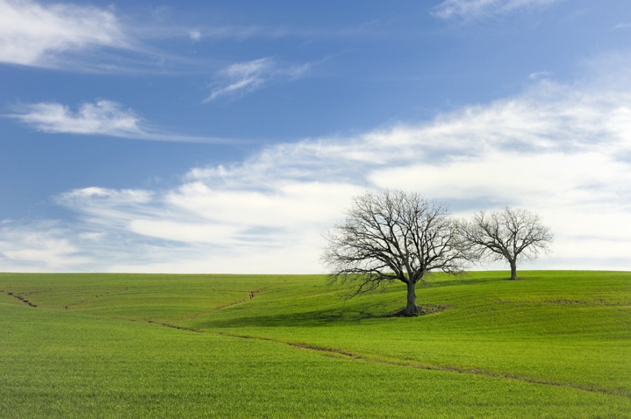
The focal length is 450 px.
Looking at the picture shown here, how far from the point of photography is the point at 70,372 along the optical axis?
21484 mm

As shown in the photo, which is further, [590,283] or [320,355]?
[590,283]

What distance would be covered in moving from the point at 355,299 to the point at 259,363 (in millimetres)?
39291

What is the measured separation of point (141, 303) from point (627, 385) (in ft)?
202

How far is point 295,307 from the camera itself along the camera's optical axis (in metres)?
58.9

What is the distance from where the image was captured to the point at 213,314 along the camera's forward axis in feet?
191

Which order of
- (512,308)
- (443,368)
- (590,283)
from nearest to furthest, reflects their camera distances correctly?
(443,368), (512,308), (590,283)

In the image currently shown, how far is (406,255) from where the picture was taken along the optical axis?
167ft

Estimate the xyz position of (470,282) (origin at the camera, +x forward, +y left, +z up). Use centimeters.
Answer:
(7119, -2441, -1147)

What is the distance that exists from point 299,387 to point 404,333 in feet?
74.6

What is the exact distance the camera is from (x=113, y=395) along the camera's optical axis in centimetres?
1761

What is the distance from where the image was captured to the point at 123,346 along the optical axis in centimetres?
3036

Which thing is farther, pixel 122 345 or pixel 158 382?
pixel 122 345

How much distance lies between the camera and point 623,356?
87.2 ft

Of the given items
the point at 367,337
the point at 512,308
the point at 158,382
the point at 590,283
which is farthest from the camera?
the point at 590,283

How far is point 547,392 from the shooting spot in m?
18.4

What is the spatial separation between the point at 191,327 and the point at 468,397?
36.0 m

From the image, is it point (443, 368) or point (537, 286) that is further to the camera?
point (537, 286)

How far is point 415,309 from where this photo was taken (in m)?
48.8

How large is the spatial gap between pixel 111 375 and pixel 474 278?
221 ft

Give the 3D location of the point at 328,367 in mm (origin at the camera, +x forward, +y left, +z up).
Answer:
(22766, -678, -7944)

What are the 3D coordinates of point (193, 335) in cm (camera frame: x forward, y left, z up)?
(3750, 1011, -1045)

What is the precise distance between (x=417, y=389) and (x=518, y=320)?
27275mm
